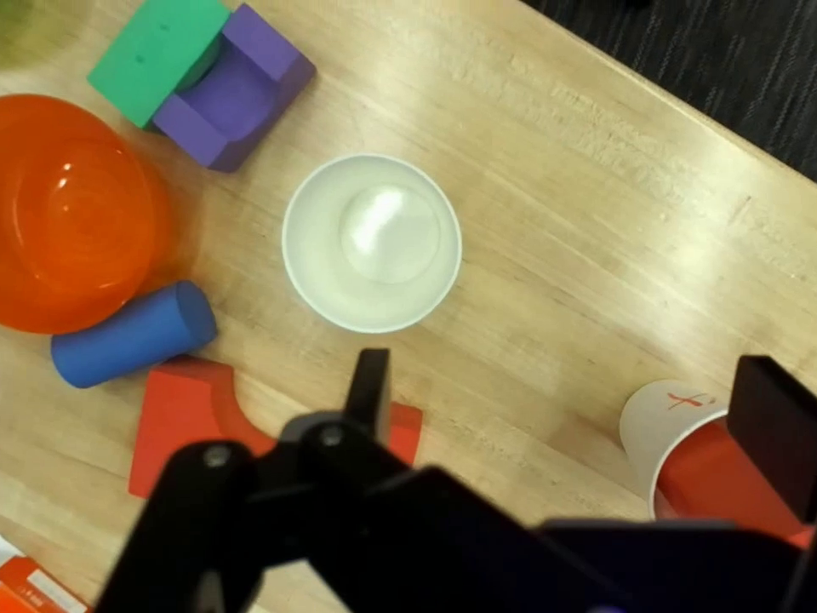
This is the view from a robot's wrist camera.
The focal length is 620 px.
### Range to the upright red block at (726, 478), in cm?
The upright red block at (726, 478) sits about 26.5 cm away.

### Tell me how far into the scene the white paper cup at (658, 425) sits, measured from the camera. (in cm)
Roughly 31.5 cm from the viewpoint.

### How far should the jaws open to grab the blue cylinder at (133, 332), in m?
Maybe 0.034 m.

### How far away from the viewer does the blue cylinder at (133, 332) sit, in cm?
32.9 cm.

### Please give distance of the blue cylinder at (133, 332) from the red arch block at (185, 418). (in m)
The distance is about 0.054 m.

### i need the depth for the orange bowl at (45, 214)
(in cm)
Close to 35.6 cm.

